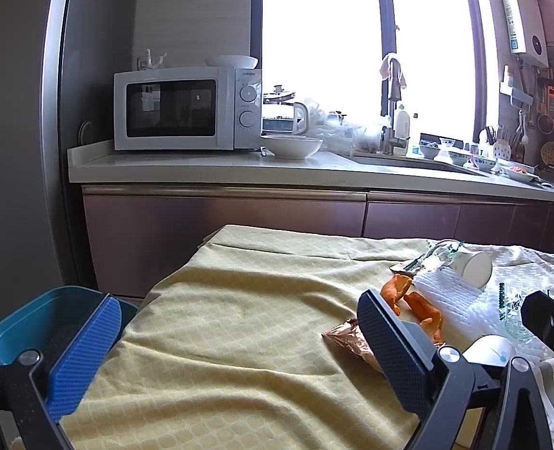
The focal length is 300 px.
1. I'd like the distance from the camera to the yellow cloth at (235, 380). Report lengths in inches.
8.0 in
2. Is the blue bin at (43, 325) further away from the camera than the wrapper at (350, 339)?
Yes
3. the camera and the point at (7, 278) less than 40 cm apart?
No
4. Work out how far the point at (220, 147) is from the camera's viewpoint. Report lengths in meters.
0.801 m
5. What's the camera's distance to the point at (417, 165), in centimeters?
120.0 cm
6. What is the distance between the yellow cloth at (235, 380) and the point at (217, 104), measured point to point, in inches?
28.4 in
